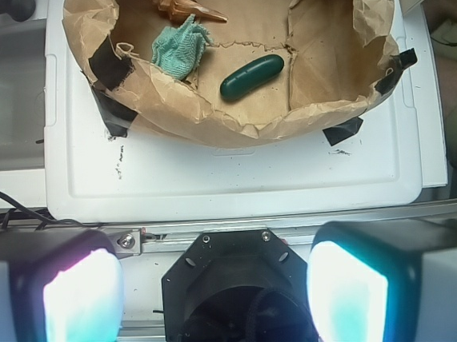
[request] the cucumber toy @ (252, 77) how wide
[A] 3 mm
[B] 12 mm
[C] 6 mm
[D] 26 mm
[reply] [D] 26 mm
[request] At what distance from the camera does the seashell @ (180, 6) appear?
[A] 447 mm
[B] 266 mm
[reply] [B] 266 mm
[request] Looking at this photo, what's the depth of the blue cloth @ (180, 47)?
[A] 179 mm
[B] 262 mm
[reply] [B] 262 mm
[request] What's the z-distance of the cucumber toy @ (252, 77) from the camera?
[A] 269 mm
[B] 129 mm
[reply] [A] 269 mm
